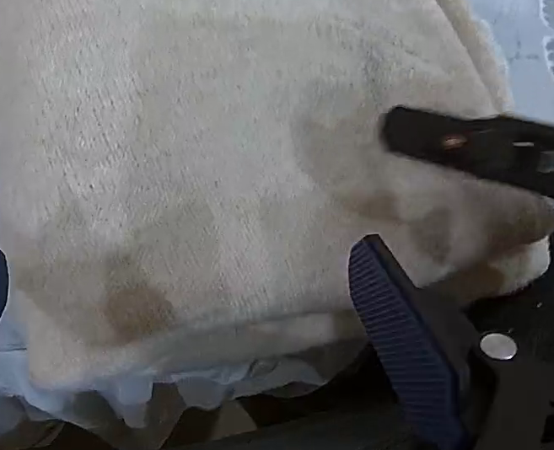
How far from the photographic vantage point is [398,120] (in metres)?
0.191

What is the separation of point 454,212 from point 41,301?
0.159 meters

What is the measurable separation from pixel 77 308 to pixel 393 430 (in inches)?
6.85

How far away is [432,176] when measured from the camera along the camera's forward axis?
0.668 feet

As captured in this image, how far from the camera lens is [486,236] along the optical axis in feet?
0.691

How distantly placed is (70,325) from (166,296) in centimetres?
3.3

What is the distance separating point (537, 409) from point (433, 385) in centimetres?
2.0

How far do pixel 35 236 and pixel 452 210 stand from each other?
15.7cm

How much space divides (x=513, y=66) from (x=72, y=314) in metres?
0.327

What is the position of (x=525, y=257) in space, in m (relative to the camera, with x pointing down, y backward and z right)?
(0.021, -0.232, 0.120)

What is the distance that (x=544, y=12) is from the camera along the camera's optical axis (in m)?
0.368

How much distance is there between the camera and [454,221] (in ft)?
0.676

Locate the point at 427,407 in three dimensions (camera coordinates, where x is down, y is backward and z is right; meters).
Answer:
(0.033, -0.087, 0.027)

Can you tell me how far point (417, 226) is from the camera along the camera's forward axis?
0.203m

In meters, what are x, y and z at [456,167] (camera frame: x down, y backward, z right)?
(-0.018, -0.178, 0.065)

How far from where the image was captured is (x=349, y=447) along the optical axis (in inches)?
9.50

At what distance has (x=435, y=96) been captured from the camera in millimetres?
211

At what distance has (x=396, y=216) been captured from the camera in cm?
20.2
